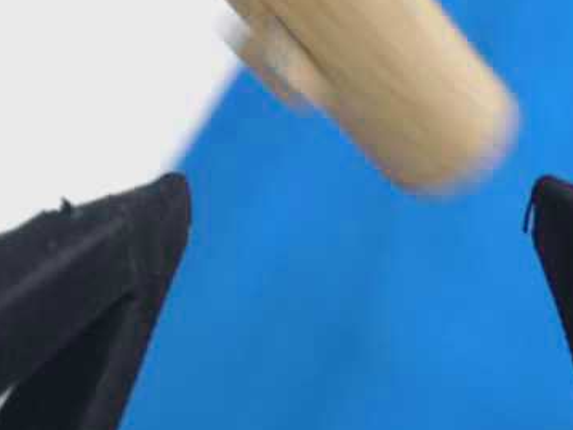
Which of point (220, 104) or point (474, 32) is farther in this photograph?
point (474, 32)

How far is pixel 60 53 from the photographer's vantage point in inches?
13.74

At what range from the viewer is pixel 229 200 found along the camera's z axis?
1.259 ft

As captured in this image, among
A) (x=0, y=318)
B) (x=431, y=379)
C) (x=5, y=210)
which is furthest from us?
(x=431, y=379)

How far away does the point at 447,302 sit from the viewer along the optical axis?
0.45m

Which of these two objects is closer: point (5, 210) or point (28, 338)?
point (28, 338)

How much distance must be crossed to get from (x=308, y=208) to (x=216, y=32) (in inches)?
3.10

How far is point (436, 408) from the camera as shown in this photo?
429 mm

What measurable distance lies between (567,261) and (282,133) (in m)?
0.27

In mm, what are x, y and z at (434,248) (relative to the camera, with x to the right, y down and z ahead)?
(66, 15, 454)

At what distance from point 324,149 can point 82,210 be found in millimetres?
288

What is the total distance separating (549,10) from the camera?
0.57 metres

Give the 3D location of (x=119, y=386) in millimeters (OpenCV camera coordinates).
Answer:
(-22, 23, 140)

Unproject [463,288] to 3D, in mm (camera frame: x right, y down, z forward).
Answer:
(80, 33, 459)

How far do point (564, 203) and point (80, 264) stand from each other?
69 mm

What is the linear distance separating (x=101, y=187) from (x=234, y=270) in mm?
61

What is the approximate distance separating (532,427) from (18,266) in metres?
0.39

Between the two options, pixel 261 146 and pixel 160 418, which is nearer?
pixel 160 418

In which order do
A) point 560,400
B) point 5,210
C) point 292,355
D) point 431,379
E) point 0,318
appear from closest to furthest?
point 0,318, point 5,210, point 292,355, point 431,379, point 560,400

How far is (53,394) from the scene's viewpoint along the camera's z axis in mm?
136

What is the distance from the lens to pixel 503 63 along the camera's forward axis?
524 mm

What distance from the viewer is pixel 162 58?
0.38 m

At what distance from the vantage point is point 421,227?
45.1 centimetres
